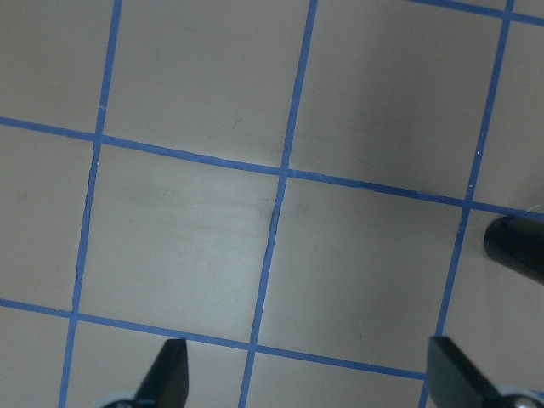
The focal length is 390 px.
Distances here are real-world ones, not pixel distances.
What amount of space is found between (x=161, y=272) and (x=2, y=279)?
0.702 feet

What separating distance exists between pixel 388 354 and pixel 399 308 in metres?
0.07

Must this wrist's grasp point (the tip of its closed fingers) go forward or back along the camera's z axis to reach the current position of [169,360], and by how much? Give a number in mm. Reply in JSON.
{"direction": "back", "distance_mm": 33}

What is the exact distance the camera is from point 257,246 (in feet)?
1.70

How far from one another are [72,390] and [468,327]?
54.4 centimetres

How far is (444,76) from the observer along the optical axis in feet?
1.63

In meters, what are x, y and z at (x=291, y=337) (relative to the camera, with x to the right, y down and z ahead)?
(0.020, 0.181, 0.528)

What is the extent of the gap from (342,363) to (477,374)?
1.466 feet

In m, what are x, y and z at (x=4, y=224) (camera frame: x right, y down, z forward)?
(-0.358, 0.028, 0.516)

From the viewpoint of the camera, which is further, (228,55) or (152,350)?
(152,350)

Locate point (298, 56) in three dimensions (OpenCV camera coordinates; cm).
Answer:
(2.9, -18.5, 49.6)

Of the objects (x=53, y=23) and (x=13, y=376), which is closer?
(x=53, y=23)

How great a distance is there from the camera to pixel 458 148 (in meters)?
0.51

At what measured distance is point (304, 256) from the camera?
518mm

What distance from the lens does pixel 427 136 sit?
19.83 inches

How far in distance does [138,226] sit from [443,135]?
0.41m

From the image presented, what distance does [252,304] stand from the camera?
1.719 ft

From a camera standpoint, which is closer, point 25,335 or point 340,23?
point 340,23

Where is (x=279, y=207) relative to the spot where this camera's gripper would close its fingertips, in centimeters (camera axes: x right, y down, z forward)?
(-0.7, -5.2, 35.2)

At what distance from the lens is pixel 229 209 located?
51.3 cm

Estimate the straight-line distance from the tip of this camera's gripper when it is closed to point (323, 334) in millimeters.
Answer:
388

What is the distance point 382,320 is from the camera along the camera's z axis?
525 millimetres

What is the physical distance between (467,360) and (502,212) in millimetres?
455

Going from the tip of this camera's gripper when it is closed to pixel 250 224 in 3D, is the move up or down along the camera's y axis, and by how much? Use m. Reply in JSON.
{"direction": "up", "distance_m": 0.030}

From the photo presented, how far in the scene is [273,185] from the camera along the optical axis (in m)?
0.51
